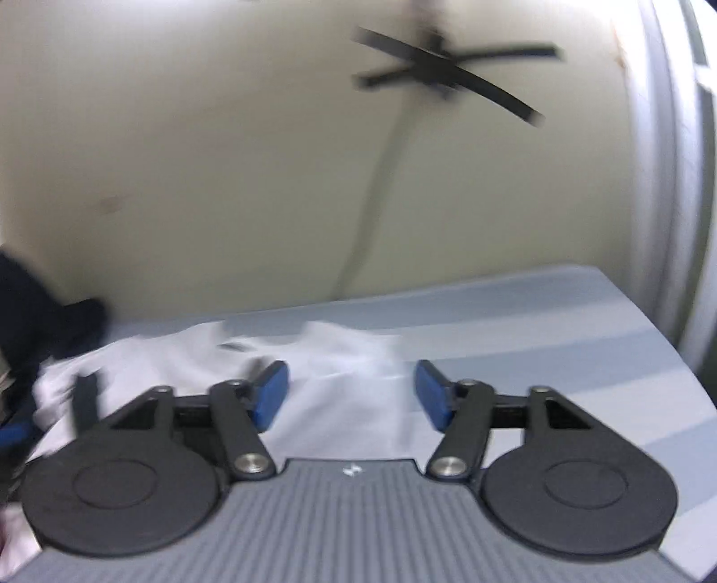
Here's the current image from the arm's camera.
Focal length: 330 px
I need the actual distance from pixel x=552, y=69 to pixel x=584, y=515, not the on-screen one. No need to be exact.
approximately 43 centimeters
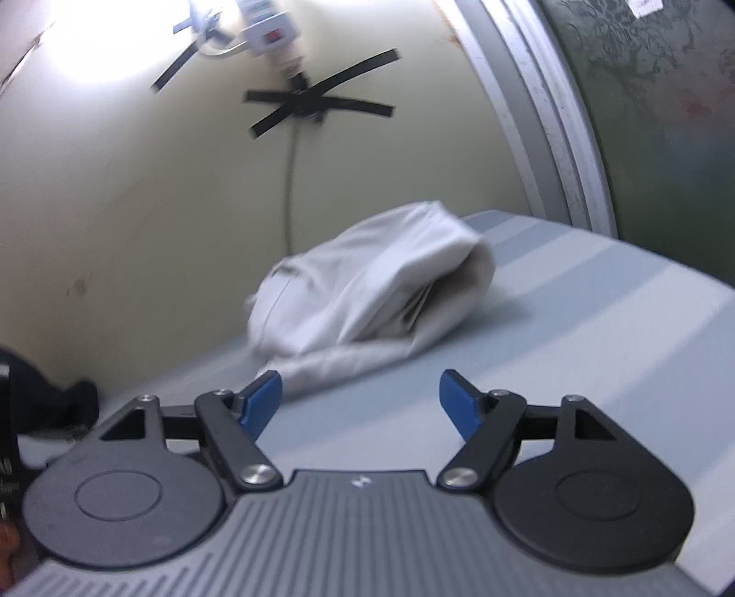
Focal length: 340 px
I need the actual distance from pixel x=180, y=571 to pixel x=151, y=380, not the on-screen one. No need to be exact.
approximately 55 centimeters
